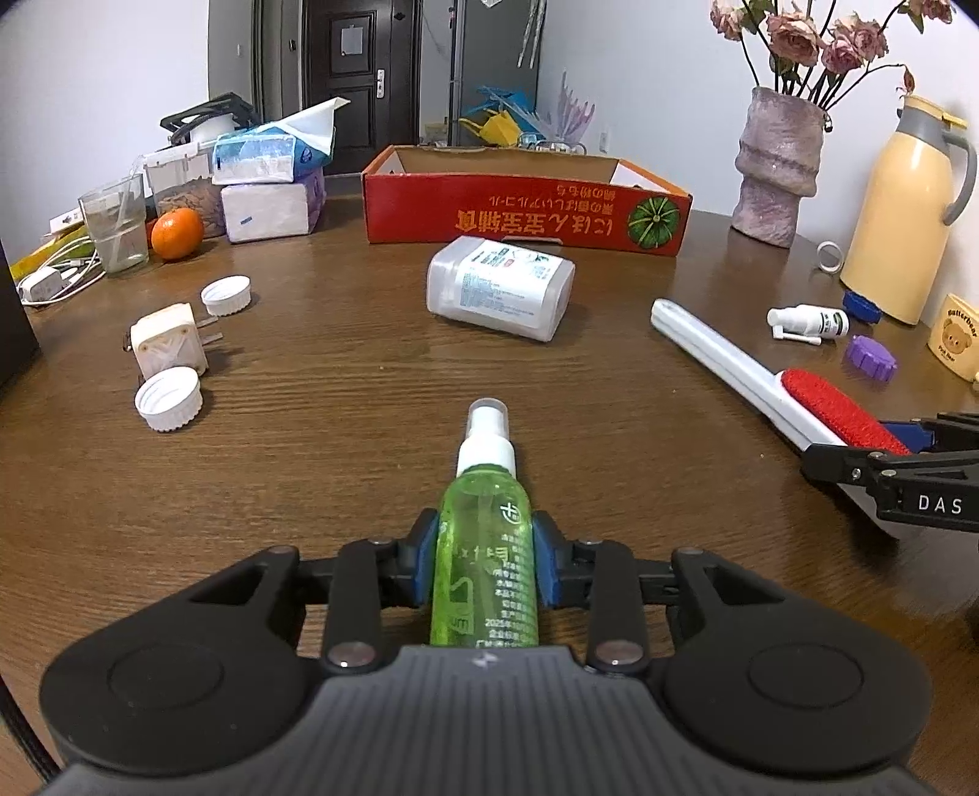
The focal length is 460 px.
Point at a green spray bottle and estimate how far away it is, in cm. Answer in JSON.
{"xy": [484, 598], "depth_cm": 11.2}
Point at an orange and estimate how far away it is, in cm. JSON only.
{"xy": [178, 230], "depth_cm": 38.2}
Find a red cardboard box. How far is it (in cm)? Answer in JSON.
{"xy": [423, 195], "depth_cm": 38.8}
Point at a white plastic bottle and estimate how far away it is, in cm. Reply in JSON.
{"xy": [511, 288], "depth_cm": 26.5}
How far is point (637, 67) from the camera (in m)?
1.288
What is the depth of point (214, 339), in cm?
25.5
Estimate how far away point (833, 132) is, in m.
0.603
